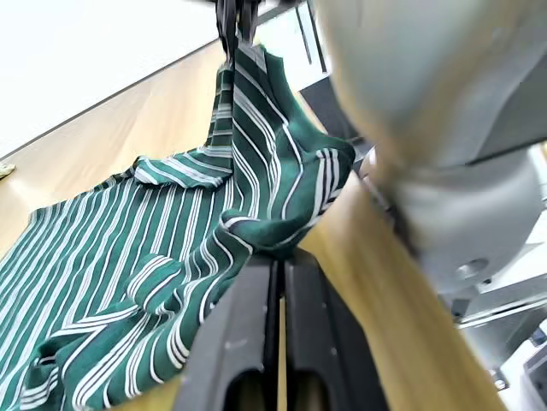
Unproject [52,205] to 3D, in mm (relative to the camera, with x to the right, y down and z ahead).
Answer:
(-302, -23, 347)

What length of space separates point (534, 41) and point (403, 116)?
0.043m

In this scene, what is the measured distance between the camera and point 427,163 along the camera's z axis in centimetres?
11.7

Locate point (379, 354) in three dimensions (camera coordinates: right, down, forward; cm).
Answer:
(4.8, 6.2, 12.3)

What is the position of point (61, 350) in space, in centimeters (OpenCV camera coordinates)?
(-13.1, 7.8, 15.6)

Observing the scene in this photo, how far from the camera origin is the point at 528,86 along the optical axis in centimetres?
8.0

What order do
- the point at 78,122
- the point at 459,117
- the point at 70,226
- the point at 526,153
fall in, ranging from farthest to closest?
the point at 78,122 > the point at 70,226 > the point at 526,153 > the point at 459,117

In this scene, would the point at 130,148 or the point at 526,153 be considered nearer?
the point at 526,153

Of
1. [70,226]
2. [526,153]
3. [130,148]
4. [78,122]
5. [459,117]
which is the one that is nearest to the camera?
[459,117]

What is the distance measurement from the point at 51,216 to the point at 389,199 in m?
0.399

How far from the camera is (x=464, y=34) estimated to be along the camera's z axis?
0.074m

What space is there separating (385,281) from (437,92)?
3.73 inches

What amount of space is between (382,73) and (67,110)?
914 mm

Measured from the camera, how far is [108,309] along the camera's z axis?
17.6cm

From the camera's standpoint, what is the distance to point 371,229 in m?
0.168

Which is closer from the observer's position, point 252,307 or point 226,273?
point 252,307

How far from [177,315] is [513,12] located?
178 millimetres

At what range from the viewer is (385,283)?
14.3 centimetres

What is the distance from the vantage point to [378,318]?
0.436ft

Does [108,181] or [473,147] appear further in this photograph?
[108,181]

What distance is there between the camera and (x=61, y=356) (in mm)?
153

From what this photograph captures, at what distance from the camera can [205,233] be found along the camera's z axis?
197 millimetres

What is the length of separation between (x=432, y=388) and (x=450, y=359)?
1.5 centimetres
